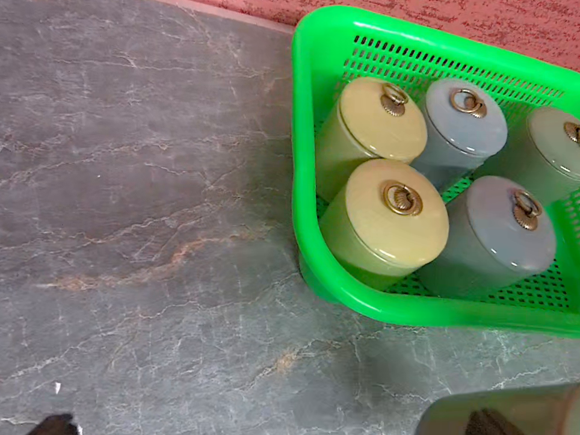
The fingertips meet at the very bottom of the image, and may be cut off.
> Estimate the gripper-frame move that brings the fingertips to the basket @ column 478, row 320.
right 0.131 m, down 0.091 m, forward 0.135 m
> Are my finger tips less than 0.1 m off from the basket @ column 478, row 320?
nope
